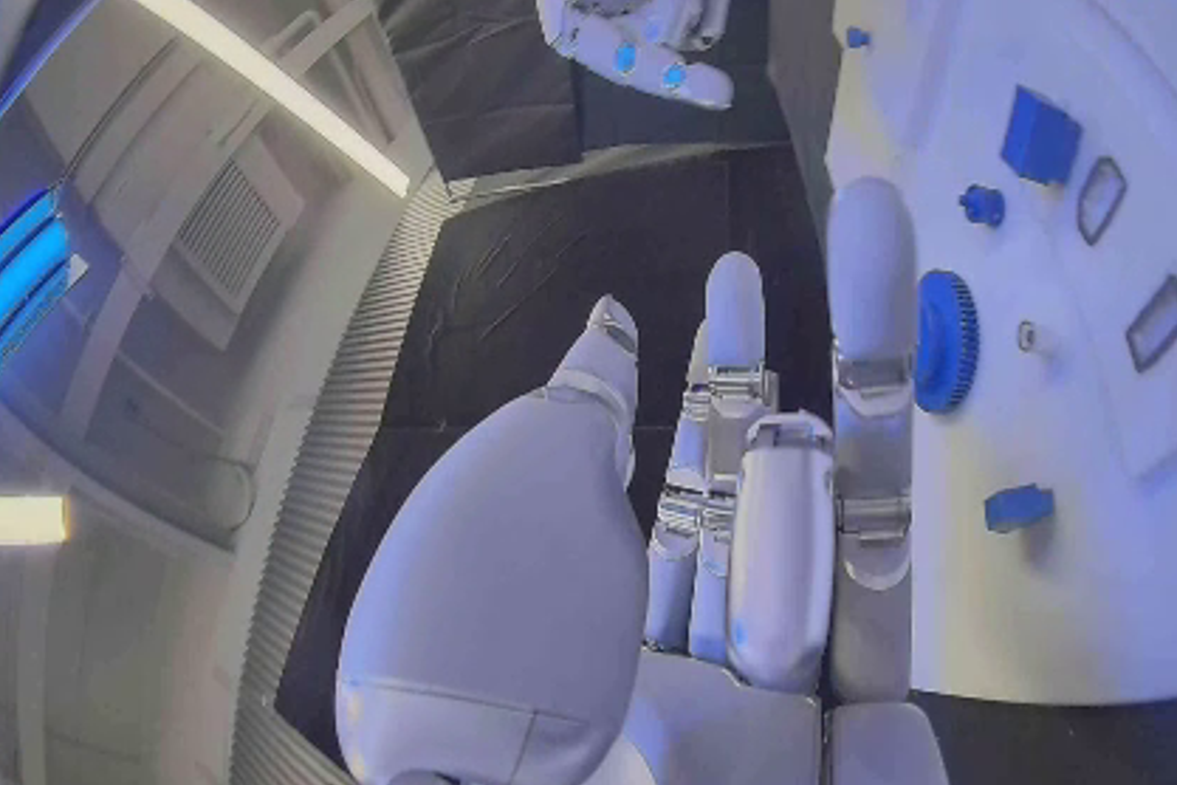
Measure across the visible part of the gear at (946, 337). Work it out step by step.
Physical size ≈ 5.6 cm
Opposite edges: (946, 272), (946, 413)
Size in the image = 413 − 272 = 141 px
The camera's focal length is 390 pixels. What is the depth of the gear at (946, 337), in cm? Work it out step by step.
Depth = focal length × physical size ÷ size in the image = 390 × 5.6 ÷ 141 = 15.5 cm
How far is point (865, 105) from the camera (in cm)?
22.5
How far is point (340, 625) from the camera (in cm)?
81.3
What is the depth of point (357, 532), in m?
0.944
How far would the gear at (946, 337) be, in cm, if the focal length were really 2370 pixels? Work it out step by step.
Depth = focal length × physical size ÷ size in the image = 2370 × 5.6 ÷ 141 = 94.1 cm
